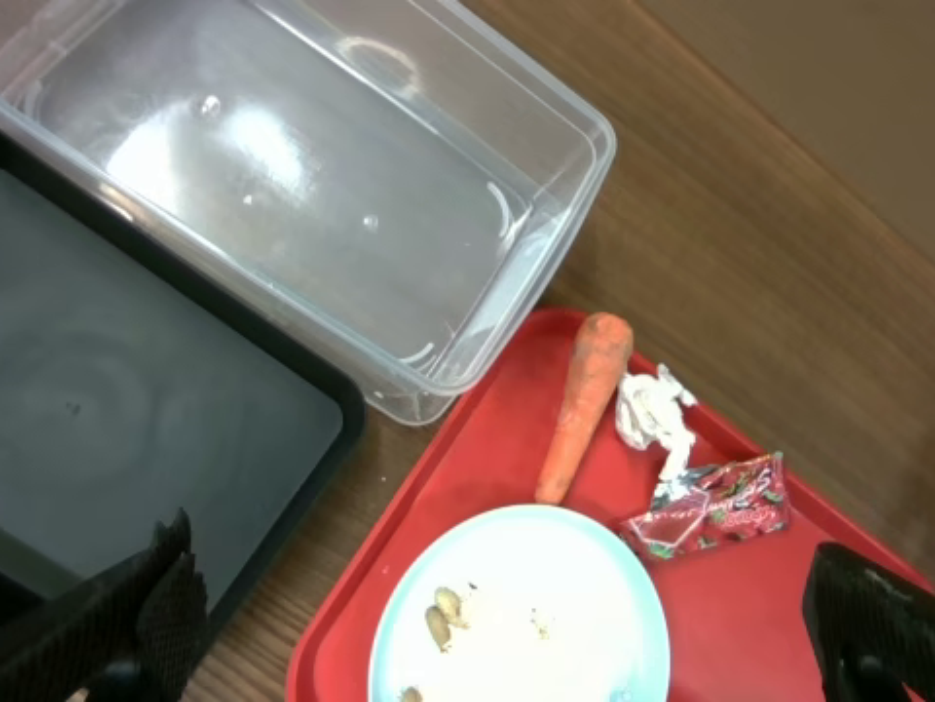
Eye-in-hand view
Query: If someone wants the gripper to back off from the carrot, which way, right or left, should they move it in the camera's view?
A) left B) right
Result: A
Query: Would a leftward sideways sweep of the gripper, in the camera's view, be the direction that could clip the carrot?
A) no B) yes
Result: A
